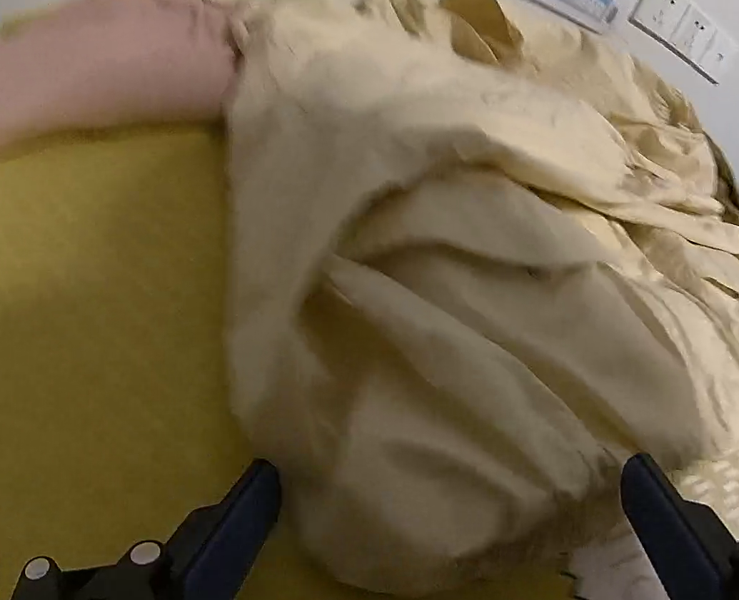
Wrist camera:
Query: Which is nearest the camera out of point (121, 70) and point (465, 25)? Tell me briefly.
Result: Should be point (121, 70).
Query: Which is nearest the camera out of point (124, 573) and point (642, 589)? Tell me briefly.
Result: Should be point (124, 573).
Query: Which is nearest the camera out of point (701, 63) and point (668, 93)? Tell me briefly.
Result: Should be point (668, 93).
